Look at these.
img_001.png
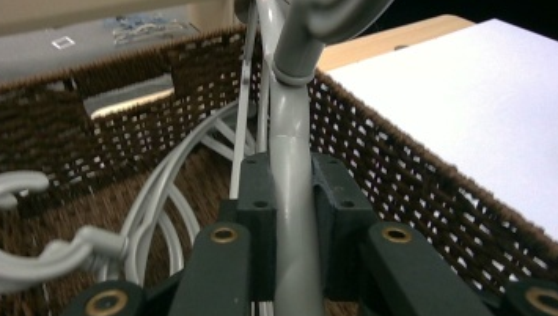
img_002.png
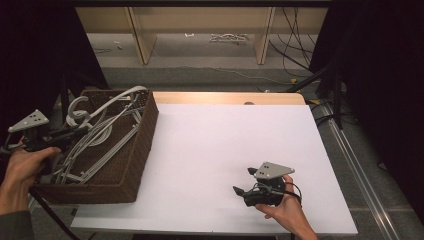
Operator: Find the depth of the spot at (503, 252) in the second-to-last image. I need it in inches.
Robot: around 8 inches
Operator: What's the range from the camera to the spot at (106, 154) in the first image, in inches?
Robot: around 12 inches
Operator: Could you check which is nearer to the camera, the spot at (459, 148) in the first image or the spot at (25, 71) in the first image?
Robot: the spot at (459, 148) in the first image
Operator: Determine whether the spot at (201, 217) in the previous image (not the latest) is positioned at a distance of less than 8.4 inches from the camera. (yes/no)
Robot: no
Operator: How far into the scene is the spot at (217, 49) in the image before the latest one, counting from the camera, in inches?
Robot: around 13 inches
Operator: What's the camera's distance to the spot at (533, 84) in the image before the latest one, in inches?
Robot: around 21 inches
